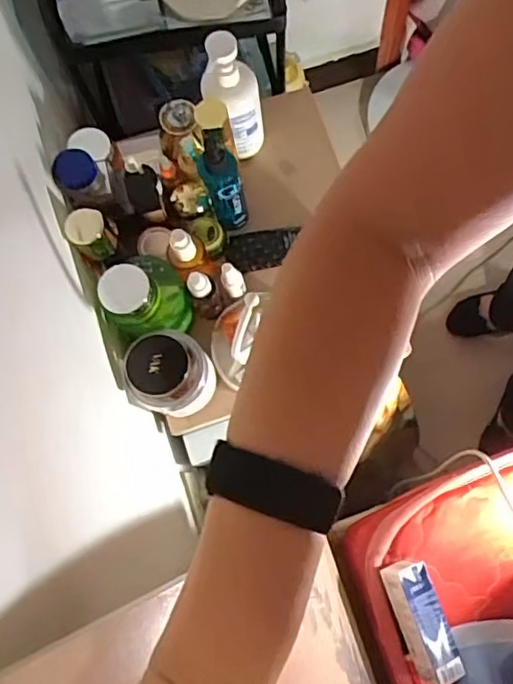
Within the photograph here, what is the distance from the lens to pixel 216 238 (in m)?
0.783

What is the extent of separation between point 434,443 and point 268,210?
68.0cm

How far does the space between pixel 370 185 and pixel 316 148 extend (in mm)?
622

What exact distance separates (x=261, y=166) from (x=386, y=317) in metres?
0.613

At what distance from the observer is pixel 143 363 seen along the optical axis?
0.668 meters

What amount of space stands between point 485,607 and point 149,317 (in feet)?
1.781

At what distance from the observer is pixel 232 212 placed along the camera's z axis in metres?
0.817

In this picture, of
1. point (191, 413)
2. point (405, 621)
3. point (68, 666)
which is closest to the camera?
point (68, 666)

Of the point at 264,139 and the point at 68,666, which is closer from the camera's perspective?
the point at 68,666

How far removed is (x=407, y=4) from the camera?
1157mm

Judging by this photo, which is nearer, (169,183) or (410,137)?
(410,137)

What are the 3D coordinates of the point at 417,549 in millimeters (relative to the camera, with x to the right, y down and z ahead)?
(205, 261, 697)

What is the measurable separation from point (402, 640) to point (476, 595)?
4.25 inches

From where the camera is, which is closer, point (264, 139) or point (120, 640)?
point (120, 640)

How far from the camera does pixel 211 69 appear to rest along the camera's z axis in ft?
2.269

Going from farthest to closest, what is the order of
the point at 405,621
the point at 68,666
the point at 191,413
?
the point at 191,413
the point at 405,621
the point at 68,666

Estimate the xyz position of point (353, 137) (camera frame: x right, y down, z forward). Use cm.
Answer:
(24.3, -50.2, 138.7)

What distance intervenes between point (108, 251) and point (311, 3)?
0.714 metres

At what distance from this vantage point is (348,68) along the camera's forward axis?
4.245 ft

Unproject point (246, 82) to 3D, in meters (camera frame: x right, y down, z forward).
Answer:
(-0.009, -0.328, 0.732)

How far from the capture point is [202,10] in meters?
0.898

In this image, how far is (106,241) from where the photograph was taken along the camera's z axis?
0.710 metres

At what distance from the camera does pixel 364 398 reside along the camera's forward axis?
10.74 inches
